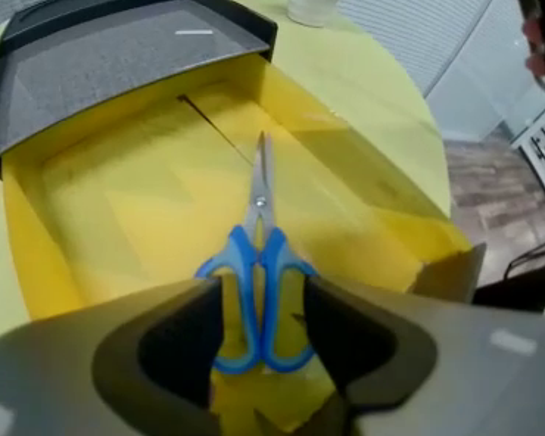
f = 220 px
Which is the more faraway one, pixel (455, 80) or pixel (96, 282)? pixel (455, 80)
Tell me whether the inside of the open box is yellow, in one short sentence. Yes, the inside of the box is yellow.
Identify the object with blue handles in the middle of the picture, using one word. Scissors
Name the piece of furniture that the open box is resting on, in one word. Table
